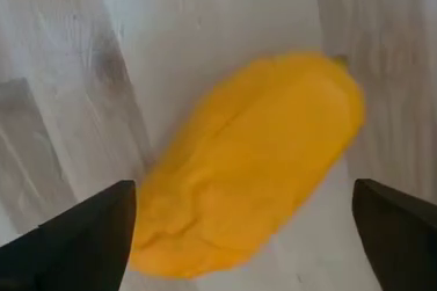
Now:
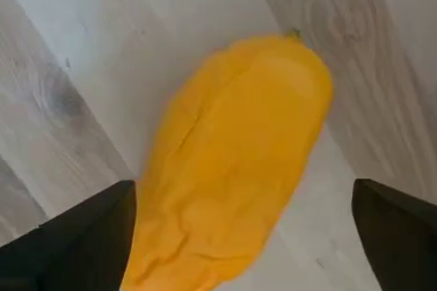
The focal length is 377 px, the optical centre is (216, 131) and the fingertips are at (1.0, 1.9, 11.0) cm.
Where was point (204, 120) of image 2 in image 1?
[242, 115]
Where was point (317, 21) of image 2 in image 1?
[360, 51]
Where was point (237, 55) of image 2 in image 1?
[283, 66]
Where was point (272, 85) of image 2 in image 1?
[312, 100]
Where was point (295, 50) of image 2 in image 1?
[338, 74]
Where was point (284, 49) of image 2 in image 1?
[330, 71]
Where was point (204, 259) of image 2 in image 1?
[206, 244]
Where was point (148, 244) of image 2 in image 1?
[160, 215]
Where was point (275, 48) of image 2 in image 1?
[322, 69]
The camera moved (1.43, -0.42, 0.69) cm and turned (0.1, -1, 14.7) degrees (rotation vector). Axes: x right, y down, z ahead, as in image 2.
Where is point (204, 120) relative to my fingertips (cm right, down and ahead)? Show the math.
In image 1: (242, 115)
Lens distortion: small
With the camera's turn undone = (242, 115) rotated by (-0.1, 1, -14.7) degrees = (244, 109)
Disparity in x = 244 - 204 = 40 px
Pixels from centre = 244 - 216 = 28 px
Depth = (focal length * move right - pixels from centre * move ahead) / disparity = (377 * 1.43 - 28 * 0.69) / 40 = (539.11 - 19.32) / 40 = 519.79 / 40 = 13.0 cm
Right of the camera = (x - centre x) * depth / focal length = (204 - 216) * 13.0 / 377 = -0.4 cm
Down from the camera = (y - centre y) * depth / focal length = (120 - 131) * 13.0 / 377 = -0.4 cm
Offset = (right, down, depth) - fingertips = (-0.4, -0.4, 13.0) - (1.0, 1.9, 11.0) = (-1.4, -2.3, 2.0) cm
Between the fingers? no
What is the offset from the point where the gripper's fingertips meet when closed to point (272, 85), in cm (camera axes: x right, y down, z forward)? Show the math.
In image 1: (312, 100)
Lens distortion: small
With the camera's turn undone = (312, 100) rotated by (-0.1, 1, -14.7) degrees = (308, 76)
Disparity in x = 308 - 272 = 36 px
Pixels from centre = 308 - 216 = 92 px
Depth = (focal length * move right - pixels from centre * move ahead) / disparity = (377 * 1.43 - 92 * 0.69) / 36 = (539.11 - 63.48) / 36 = 475.63 / 36 = 13.2 cm
Right of the camera = (x - centre x) * depth / focal length = (272 - 216) * 13.2 / 377 = 2.0 cm
Down from the camera = (y - centre y) * depth / focal length = (85 - 131) * 13.2 / 377 = -1.6 cm
Offset = (right, down, depth) - fingertips = (2.0, -1.6, 13.2) - (1.0, 1.9, 11.0) = (1.0, -3.5, 2.2) cm
Between the fingers? no
